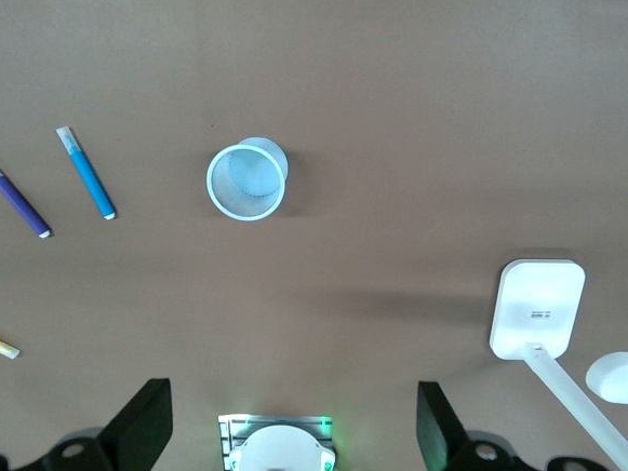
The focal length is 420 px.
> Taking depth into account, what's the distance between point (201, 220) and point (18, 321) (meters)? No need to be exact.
Approximately 0.35m.
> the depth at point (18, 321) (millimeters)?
Depth: 675mm.
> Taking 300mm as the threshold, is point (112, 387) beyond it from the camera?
yes
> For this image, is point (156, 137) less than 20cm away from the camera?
no
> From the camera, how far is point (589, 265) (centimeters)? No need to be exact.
I'd say 61cm.
